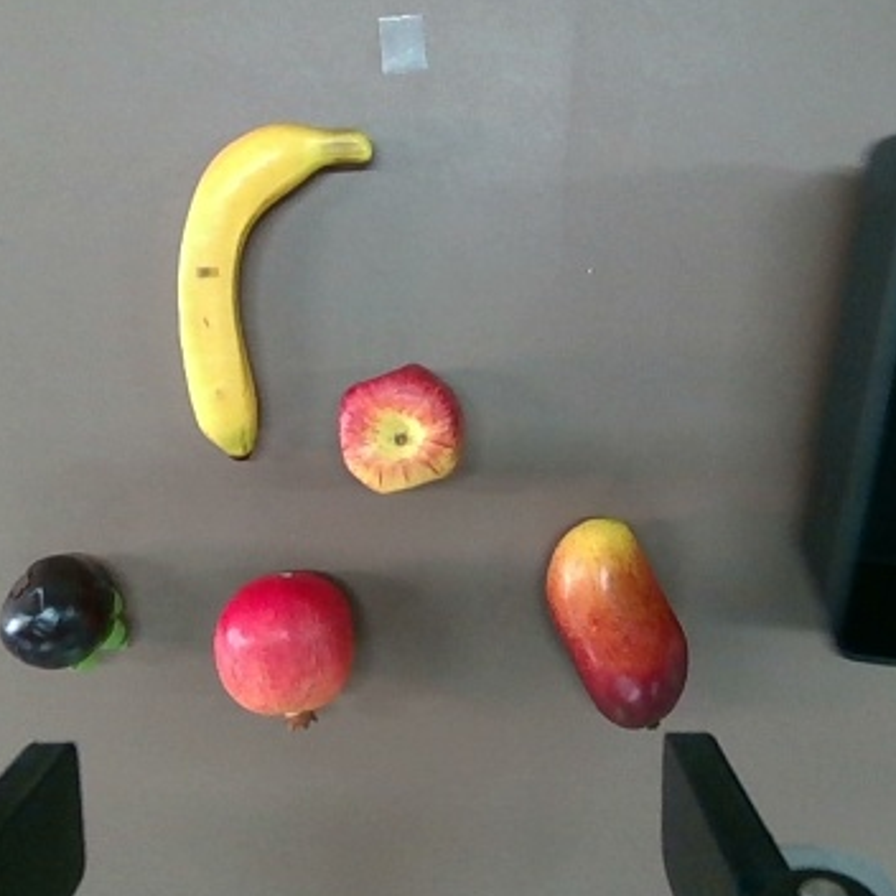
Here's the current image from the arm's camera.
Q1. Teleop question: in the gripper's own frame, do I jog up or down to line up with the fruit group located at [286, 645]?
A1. You'd move down.

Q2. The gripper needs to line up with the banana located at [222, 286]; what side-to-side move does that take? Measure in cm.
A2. Just about 10.6 cm left.

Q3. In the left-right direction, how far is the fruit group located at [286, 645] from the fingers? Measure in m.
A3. Something like 0.072 m left.

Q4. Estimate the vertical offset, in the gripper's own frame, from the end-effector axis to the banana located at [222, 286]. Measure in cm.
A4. It's 8.4 cm up in the gripper's frame.

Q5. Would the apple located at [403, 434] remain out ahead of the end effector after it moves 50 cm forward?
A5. No.

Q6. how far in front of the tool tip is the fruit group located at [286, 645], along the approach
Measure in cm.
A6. 35.0 cm more.

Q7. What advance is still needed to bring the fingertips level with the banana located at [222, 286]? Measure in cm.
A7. I'd say 37.0 cm.

